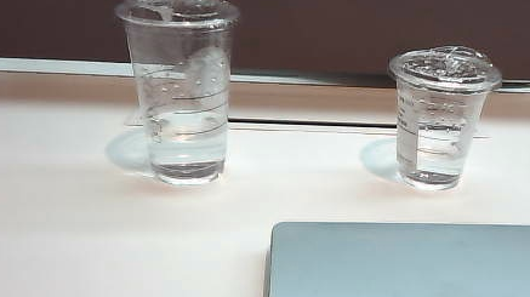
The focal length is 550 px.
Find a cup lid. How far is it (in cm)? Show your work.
Pixel: (459, 69)
Endpoints: (388, 69), (497, 69)
Size in the image = 497 - 388 = 109 px
Physical size ≈ 9.5 cm
Depth = focal length * physical size / size in the image = 550 * 9.5 / 109 = 47.9 cm
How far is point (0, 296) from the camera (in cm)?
34.7
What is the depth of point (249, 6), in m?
0.675
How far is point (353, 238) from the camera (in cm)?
39.2
